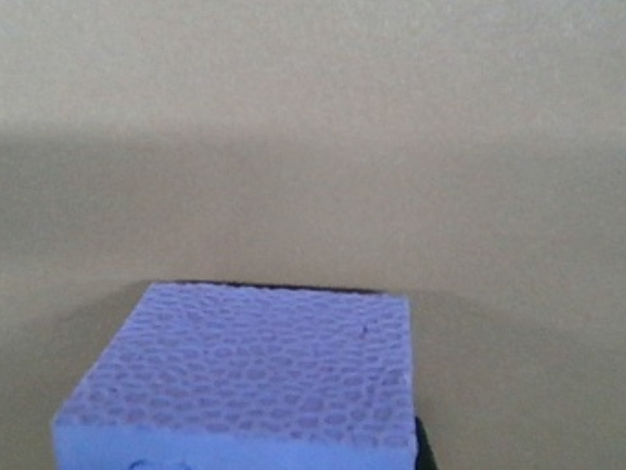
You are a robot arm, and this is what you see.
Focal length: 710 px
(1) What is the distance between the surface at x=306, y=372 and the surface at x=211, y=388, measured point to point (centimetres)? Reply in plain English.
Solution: Straight-line distance, the surface at x=306, y=372 to the surface at x=211, y=388: 1.8 cm.
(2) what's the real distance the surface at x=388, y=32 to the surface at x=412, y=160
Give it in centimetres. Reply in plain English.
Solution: The surface at x=388, y=32 and the surface at x=412, y=160 sit about 2.9 cm from each other.
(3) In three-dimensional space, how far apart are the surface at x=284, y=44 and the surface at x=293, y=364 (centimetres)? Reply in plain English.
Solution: The distance of the surface at x=284, y=44 from the surface at x=293, y=364 is about 7.0 cm.
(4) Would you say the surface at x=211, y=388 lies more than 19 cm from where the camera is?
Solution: no
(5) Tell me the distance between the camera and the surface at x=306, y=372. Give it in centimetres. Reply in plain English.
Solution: From the lens, the surface at x=306, y=372 is about 13.2 cm away.
